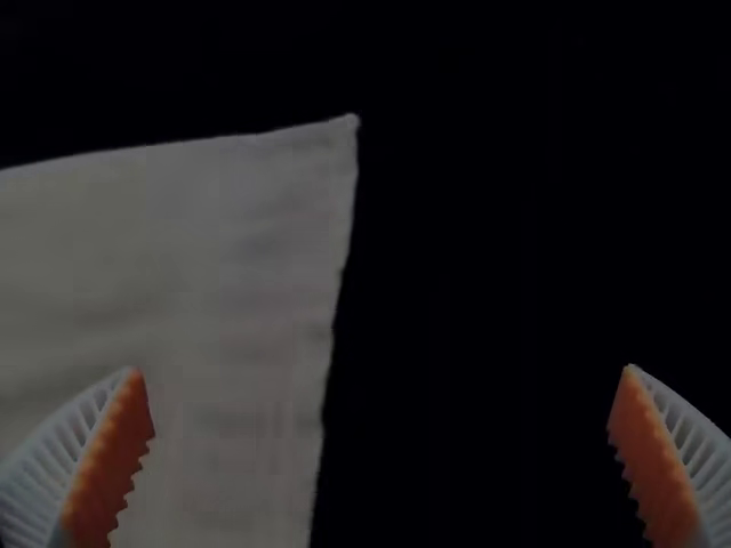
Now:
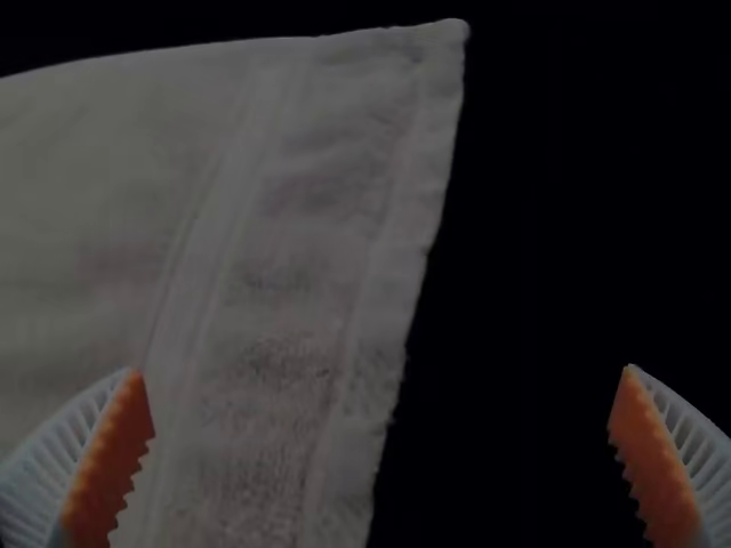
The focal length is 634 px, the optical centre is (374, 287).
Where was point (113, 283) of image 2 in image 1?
[136, 313]
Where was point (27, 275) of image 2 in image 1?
[70, 313]
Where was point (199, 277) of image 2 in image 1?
[195, 304]
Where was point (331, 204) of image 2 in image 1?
[276, 250]
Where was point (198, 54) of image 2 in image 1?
[177, 148]
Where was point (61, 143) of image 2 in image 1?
[82, 218]
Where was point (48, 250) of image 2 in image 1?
[84, 295]
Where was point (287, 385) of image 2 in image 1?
[256, 364]
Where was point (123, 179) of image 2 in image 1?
[135, 243]
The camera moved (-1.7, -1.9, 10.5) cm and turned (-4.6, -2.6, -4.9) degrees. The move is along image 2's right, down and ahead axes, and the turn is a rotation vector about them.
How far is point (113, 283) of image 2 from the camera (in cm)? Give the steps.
Match in image 1: (136, 313)
Lens distortion: too large to triangulate
Depth by eye ≈ 20.1 cm
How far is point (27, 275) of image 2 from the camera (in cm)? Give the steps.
Match in image 1: (70, 313)
Lens distortion: too large to triangulate
Depth by eye ≈ 20.9 cm
